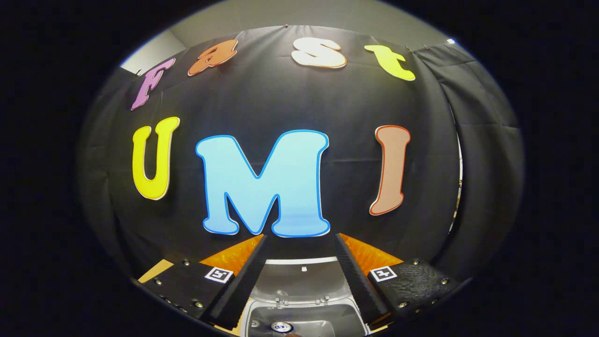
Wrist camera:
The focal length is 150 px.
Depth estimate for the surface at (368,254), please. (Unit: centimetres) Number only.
9.4

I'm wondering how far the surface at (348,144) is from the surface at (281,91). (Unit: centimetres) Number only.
22.1

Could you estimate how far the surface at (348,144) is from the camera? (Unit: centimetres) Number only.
33.3

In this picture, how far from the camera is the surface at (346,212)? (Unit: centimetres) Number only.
35.3

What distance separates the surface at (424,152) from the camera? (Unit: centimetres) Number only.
36.8

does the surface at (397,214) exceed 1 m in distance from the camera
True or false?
false

